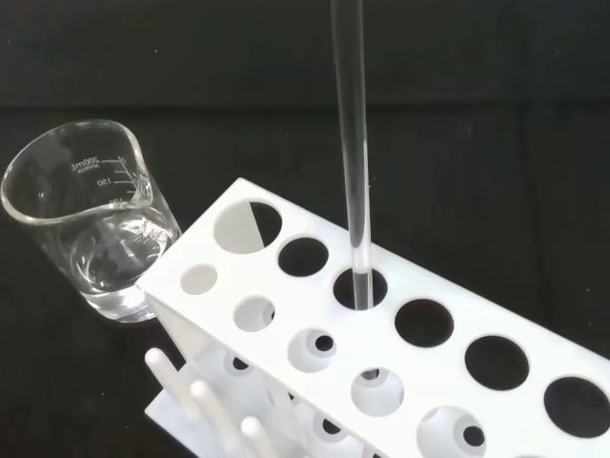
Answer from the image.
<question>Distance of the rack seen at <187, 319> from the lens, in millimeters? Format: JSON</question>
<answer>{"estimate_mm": 233}</answer>
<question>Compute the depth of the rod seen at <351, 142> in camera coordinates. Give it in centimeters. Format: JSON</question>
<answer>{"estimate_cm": 17.9}</answer>
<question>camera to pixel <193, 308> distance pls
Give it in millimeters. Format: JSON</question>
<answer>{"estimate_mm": 234}</answer>
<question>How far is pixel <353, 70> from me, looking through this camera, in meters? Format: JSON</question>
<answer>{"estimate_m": 0.161}</answer>
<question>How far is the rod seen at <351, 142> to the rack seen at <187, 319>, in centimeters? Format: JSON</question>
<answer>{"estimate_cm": 10.3}</answer>
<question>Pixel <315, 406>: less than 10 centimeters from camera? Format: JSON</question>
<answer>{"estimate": false}</answer>
